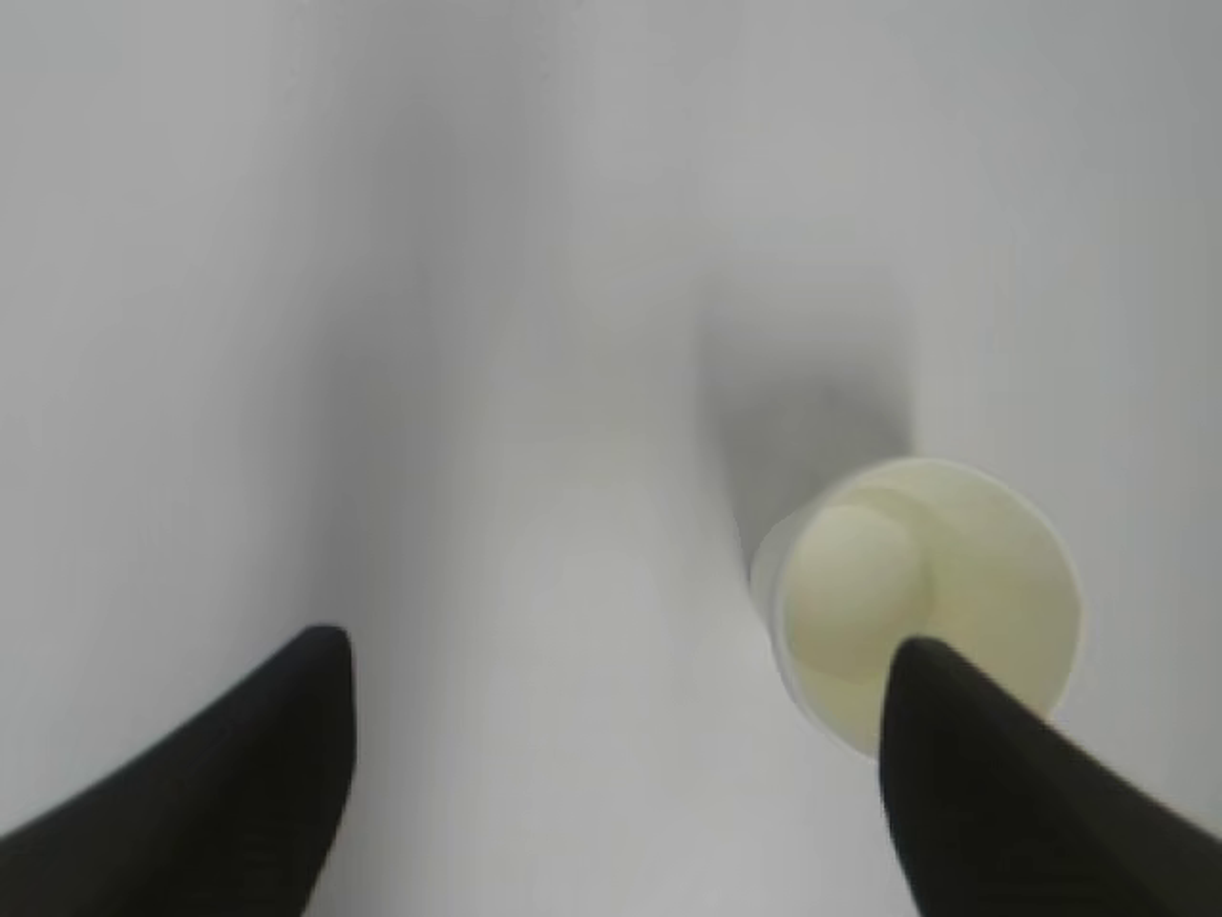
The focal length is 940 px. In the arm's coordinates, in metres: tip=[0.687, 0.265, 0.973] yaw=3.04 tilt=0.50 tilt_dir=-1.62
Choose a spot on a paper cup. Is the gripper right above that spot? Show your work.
Paper cup: at (927, 608)
Going straight down, the gripper lands at: (634, 597)
Offset right in the image ≈ 0.097 m
Offset up in the image ≈ -0.002 m
Image right, in the arm's axes = (cos(yaw), sin(yaw)) = (cos(3.04), sin(3.04)) = (-0.995, 0.101)
Image up, in the arm's axes = (-sin(yaw), cos(yaw)) = (-0.101, -0.995)
Move = offset right × image right + offset up × image up = 0.097 × (-0.995, 0.101) + (-0.002) × (-0.101, -0.995) = (-0.096, 0.012) m
Goal = tip + move = (0.687, 0.265) + (-0.096, 0.012) = (0.591, 0.277) m
Distance to move = √((-0.096)² + 0.012²) = 0.097 m
Lined up (within 0.02 m)? 0.097 ≥ 0.02, so no
